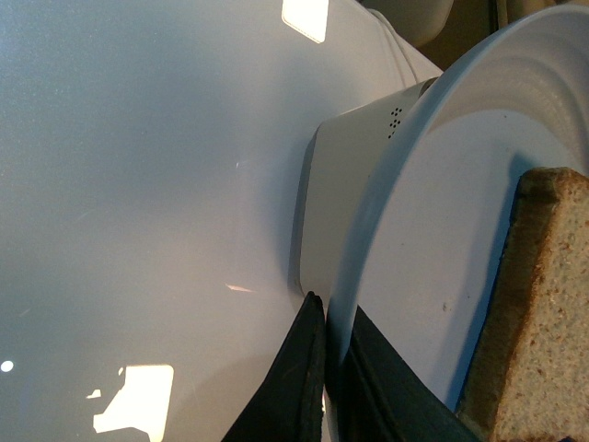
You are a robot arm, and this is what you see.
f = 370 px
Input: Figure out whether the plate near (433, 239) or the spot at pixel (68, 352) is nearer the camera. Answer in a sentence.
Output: Looking at the spot at pixel (68, 352) and the plate near (433, 239), what sits nearer the lens is the plate near (433, 239).
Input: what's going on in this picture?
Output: a black gripper is at the rim of a pale plate with a slice of bread on it, above a smooth light surface with a white boxy object nearby.
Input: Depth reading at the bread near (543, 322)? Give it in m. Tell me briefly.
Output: The bread near (543, 322) is at a depth of 0.142 meters.
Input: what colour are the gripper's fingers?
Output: black
